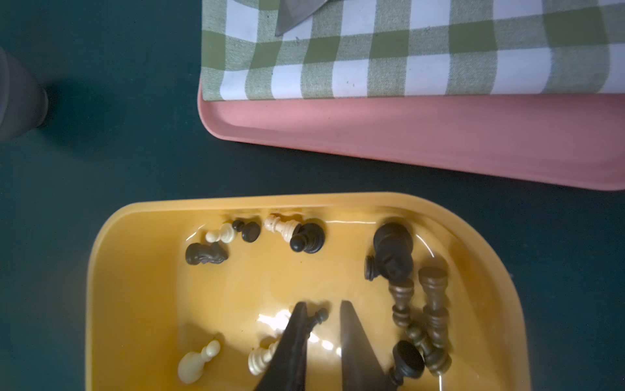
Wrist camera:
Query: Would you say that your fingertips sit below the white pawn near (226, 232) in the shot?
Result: yes
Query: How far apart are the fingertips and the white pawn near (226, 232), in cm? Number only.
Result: 11.8
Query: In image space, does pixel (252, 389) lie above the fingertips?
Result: no
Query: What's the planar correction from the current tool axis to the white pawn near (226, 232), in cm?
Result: 7.7 to the left, 2.3 down
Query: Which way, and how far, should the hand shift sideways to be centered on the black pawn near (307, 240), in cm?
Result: 0.7 to the left
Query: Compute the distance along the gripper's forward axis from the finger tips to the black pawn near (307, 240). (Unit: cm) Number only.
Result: 5.8
